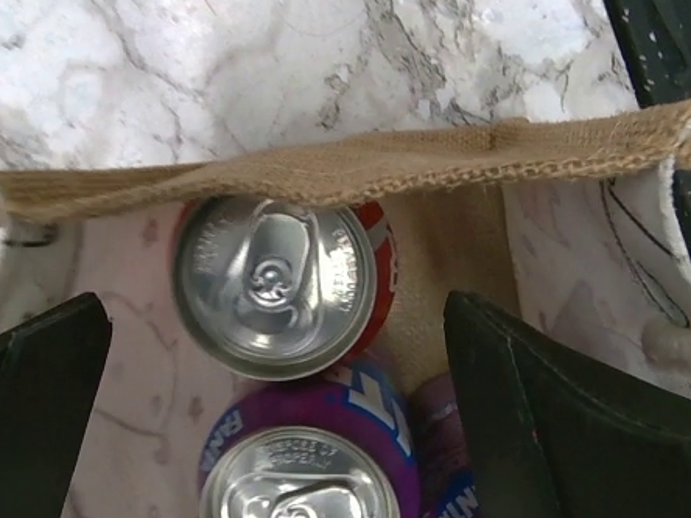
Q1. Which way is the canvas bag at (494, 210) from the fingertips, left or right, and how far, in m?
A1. right 0.088

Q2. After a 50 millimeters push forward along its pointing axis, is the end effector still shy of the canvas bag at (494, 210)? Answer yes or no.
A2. Yes.

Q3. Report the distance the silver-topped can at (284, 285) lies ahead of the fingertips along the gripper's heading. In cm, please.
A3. 0.8

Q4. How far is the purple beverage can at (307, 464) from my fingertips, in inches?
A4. 1.8

